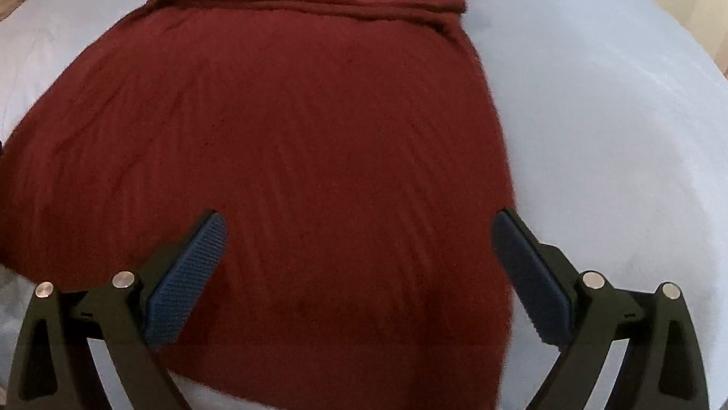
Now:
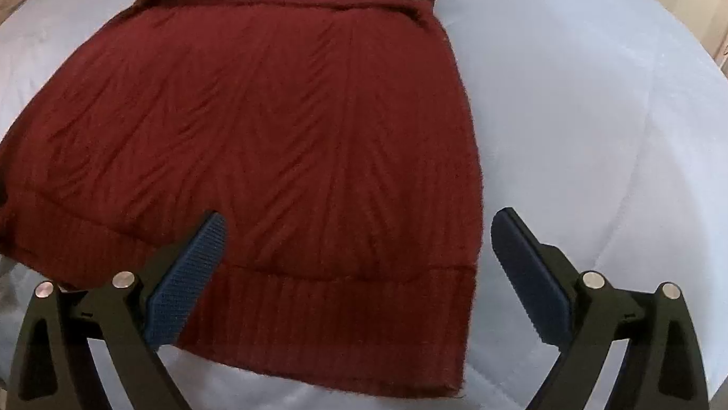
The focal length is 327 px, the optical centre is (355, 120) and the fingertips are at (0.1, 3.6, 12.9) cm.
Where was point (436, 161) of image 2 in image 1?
[467, 188]
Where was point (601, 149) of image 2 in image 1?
[627, 177]
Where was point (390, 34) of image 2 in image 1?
[417, 49]
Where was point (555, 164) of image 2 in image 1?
[584, 192]
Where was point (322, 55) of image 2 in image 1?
[346, 69]
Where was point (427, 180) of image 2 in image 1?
[457, 208]
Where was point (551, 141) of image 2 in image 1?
[580, 168]
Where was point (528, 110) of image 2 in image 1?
[557, 135]
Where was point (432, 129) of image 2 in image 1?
[462, 154]
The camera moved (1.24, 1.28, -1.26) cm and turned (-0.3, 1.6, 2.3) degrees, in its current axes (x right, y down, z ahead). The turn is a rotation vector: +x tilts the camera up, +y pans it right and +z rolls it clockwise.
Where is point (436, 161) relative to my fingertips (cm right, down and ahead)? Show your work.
In image 1: (467, 188)
Lens distortion: too large to triangulate
Estimated depth: about 18.5 cm
Right of the camera = (x - centre x) * depth / focal length = (436 - 355) * 18.5 / 327 = 4.6 cm
Down from the camera = (y - centre y) * depth / focal length = (161 - 120) * 18.5 / 327 = 2.3 cm
Offset = (right, down, depth) - fingertips = (4.6, 2.3, 18.5) - (0.1, 3.6, 12.9) = (4.5, -1.3, 5.6) cm
Would the fingertips close on that exact spot? no
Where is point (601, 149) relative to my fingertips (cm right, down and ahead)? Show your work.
In image 1: (627, 177)
Lens distortion: too large to triangulate
Estimated depth: about 21.5 cm
Right of the camera: about 20.5 cm
Down from the camera: about 2.5 cm
Offset = (right, down, depth) - fingertips = (20.5, 2.5, 21.5) - (0.1, 3.6, 12.9) = (20.4, -1.1, 8.6) cm
Would the fingertips close on that exact spot? no
